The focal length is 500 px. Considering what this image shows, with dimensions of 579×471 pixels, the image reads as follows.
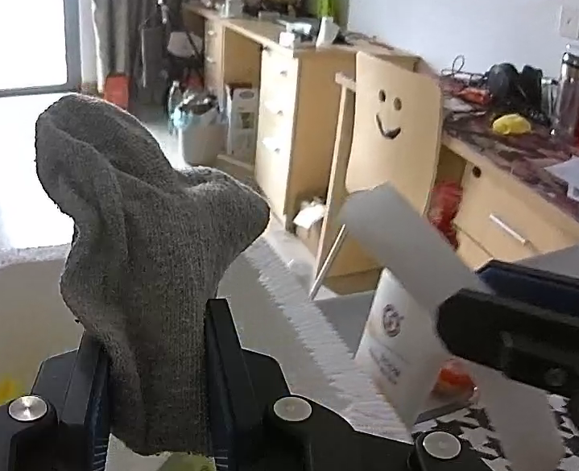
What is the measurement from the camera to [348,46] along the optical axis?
1.84 meters

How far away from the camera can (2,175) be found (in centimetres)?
217.1

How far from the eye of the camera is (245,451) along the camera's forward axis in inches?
2.90

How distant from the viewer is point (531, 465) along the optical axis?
0.419ft

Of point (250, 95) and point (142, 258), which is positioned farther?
point (250, 95)

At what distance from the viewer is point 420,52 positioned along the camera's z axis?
190.6cm

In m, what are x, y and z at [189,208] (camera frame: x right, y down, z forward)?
(-0.025, -0.007, 0.122)

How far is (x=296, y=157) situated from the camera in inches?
75.45

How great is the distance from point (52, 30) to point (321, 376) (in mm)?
3749

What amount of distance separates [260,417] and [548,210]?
0.87m

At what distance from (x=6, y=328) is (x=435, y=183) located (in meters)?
1.07

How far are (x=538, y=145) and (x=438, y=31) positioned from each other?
0.92 m

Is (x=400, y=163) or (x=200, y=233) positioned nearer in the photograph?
(x=200, y=233)

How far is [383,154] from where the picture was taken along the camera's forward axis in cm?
126.4

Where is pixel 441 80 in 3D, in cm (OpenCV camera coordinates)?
(51.0, -47.2, 149.6)

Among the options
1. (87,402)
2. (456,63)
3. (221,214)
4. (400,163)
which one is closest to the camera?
(87,402)

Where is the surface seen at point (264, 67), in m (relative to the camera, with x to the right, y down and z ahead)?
(-0.086, -0.696, 1.991)

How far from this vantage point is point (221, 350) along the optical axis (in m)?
0.10

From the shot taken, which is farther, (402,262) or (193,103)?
(193,103)

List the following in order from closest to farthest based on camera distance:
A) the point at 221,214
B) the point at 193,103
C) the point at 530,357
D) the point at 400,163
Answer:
the point at 530,357, the point at 221,214, the point at 400,163, the point at 193,103

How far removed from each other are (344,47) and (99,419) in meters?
1.88

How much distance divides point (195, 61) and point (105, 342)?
304.5 cm

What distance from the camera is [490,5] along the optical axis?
1497mm
